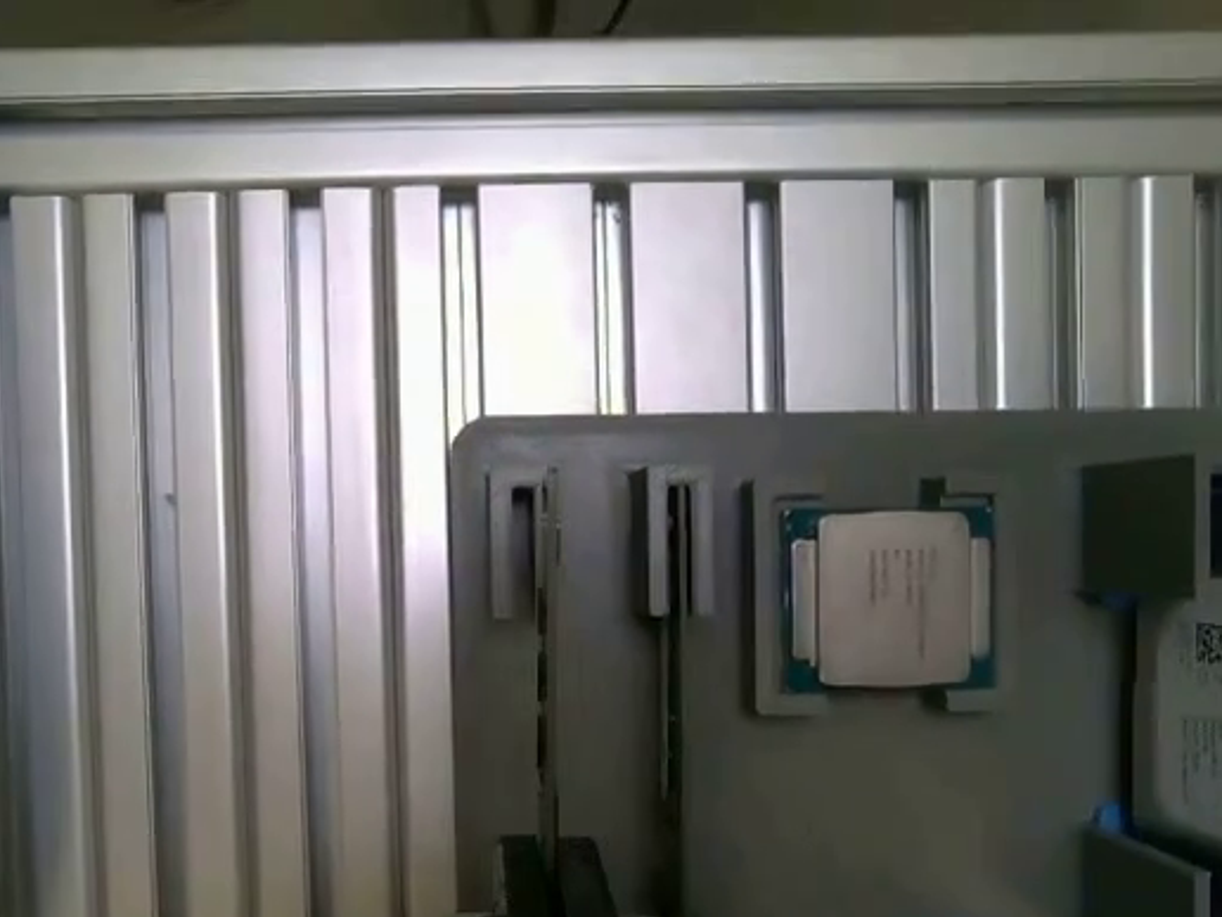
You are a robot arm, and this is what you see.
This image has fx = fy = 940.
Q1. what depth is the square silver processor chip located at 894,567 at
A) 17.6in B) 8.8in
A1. B) 8.8in

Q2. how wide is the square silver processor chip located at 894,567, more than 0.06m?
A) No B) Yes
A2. A) No

